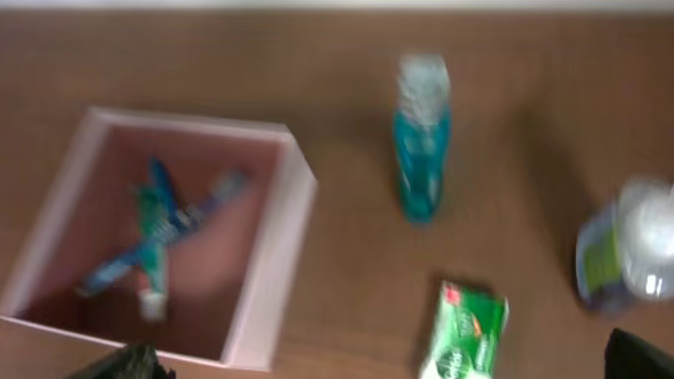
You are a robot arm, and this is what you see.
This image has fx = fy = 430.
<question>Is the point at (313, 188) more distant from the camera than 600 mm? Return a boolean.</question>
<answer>False</answer>
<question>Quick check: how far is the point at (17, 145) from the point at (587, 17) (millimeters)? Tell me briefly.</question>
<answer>~686 mm</answer>
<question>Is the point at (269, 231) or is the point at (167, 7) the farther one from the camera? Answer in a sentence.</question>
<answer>The point at (167, 7) is farther.</answer>
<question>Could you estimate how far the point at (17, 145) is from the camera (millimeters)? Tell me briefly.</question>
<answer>Estimated at 538 mm.</answer>
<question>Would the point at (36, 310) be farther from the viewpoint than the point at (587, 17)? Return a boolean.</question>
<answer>False</answer>
